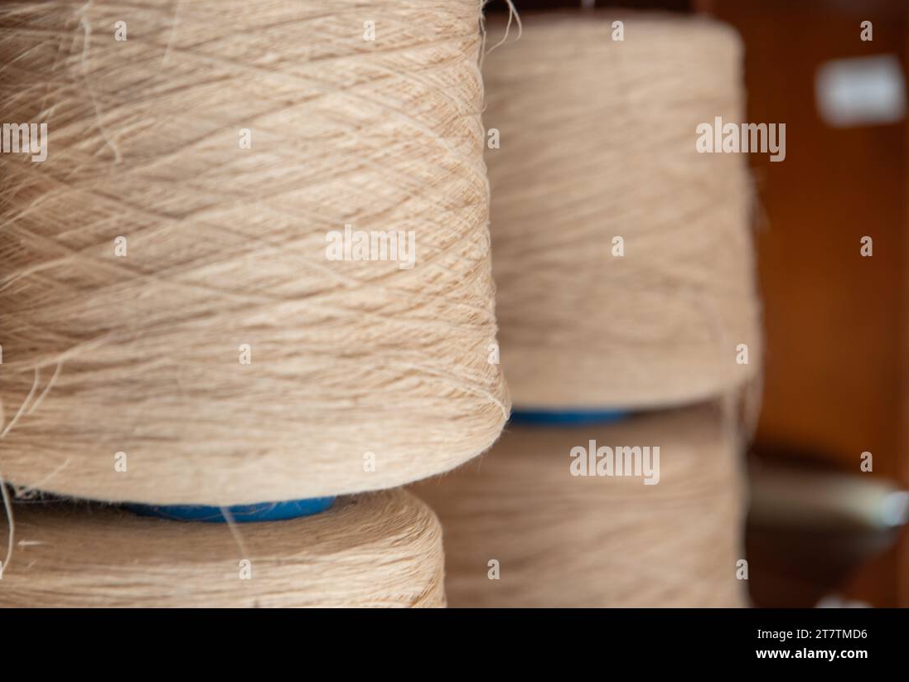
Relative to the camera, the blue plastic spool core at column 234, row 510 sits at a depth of fifty-four centimetres.
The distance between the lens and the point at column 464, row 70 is fifty-three centimetres.
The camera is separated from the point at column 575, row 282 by sixty-five centimetres.
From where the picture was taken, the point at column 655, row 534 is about sixty-seven centimetres away.
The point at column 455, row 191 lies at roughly fifty-two centimetres from the camera.
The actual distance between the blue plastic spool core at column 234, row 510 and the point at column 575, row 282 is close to eighteen centimetres.
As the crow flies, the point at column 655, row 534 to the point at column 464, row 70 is twenty-three centimetres.
